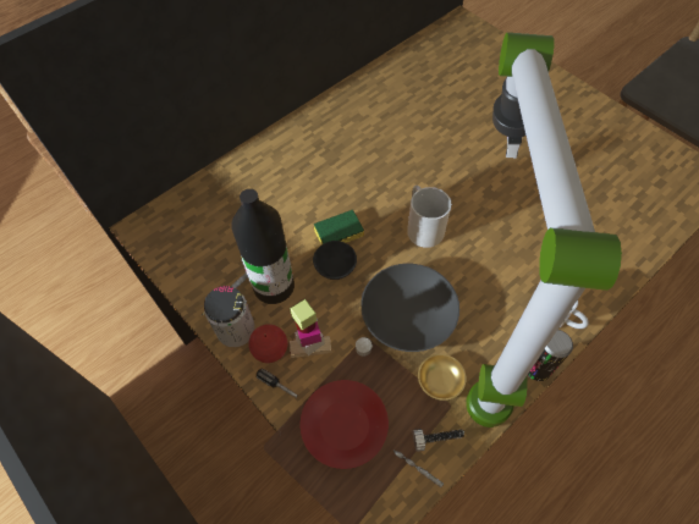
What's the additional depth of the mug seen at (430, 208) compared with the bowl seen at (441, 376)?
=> about 16.4 centimeters
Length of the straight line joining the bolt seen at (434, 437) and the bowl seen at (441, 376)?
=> about 12.5 centimeters
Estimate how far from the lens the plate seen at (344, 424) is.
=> about 102.7 centimeters
